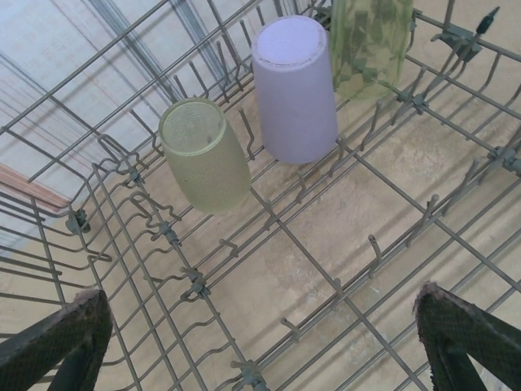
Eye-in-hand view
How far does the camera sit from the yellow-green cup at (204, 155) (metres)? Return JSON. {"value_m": 0.259}
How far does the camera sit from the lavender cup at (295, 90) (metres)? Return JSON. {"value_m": 0.258}
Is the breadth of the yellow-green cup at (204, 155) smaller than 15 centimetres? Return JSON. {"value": true}
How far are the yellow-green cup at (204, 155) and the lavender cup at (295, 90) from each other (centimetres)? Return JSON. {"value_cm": 9.0}
